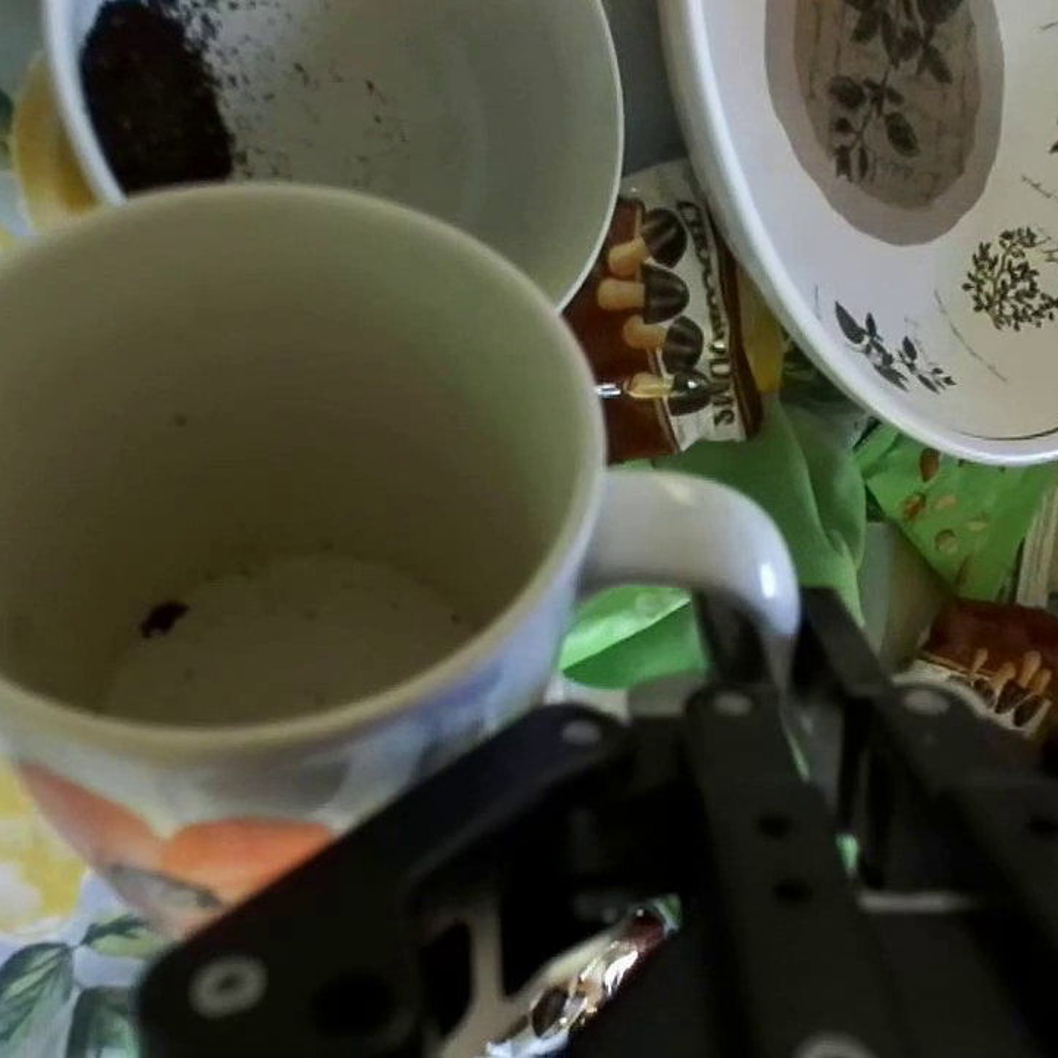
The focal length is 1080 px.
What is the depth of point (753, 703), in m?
0.126
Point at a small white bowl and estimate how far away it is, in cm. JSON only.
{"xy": [434, 105], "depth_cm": 32.1}
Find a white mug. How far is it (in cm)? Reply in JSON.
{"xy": [244, 512], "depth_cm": 18.5}
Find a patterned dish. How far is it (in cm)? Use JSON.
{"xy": [963, 149], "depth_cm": 47.3}
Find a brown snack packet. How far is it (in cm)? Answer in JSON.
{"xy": [656, 318], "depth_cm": 36.1}
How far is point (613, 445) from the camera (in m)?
0.357
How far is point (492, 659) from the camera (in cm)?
11.7
